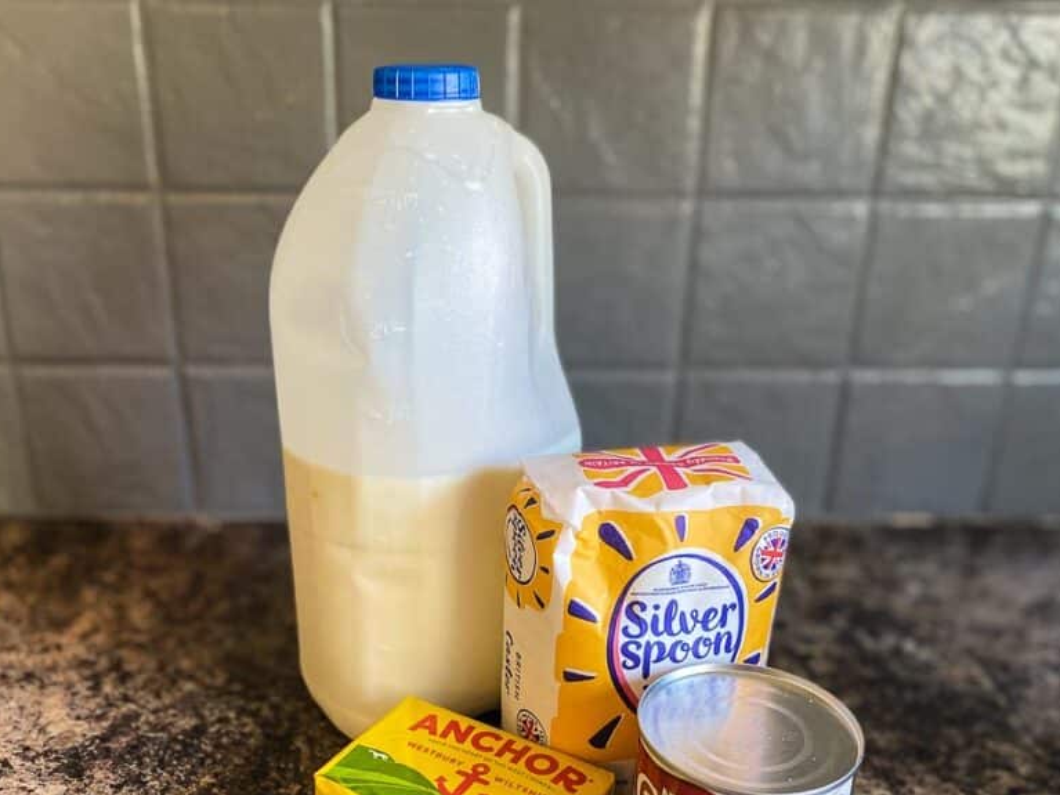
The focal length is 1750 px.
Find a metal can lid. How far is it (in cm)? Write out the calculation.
Location: (748, 729)
Endpoints: (637, 709), (861, 752)
Size in the image = √((861 - 637)² + (752 - 709)²) = 228 px
Physical size ≈ 7.7 cm
Depth = focal length · physical size / size in the image = 1750 · 7.7 / 228 = 59.1 cm
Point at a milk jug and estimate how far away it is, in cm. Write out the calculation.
Location: (412, 394)
Endpoints: (377, 716), (434, 71)
Size in the image = √((434 - 377)² + (716 - 71)²) = 648 px
Physical size ≈ 23.7 cm
Depth = focal length · physical size / size in the image = 1750 · 23.7 / 648 = 64.0 cm
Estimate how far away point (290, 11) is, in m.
0.770
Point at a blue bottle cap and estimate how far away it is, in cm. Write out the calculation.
Location: (426, 82)
Endpoints: (372, 82), (480, 83)
Size in the image = √((480 - 372)² + (83 - 82)²) = 108 px
Physical size ≈ 3.8 cm
Depth = focal length · physical size / size in the image = 1750 · 3.8 / 108 = 61.6 cm
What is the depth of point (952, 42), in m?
0.791
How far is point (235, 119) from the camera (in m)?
0.790
